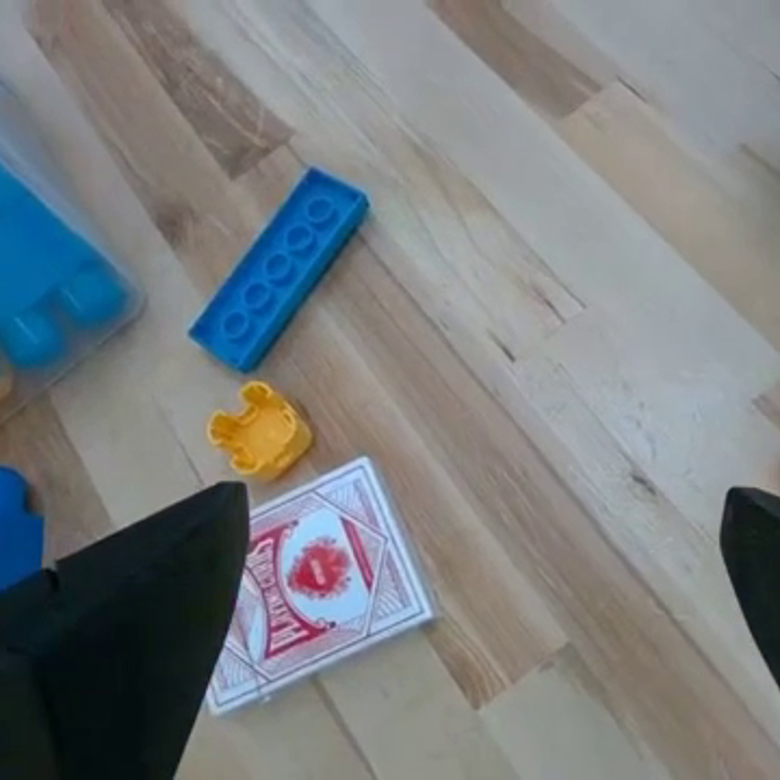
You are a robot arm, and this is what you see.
Which direction, right or left, would a camera pan that heads away from the blue block at pixel (x=261, y=295)?
Answer:
Right
Tapping the blue block at pixel (x=261, y=295) on its left edge sends it which way, toward the centre or away from the centre of the image?
Answer:
Toward the centre
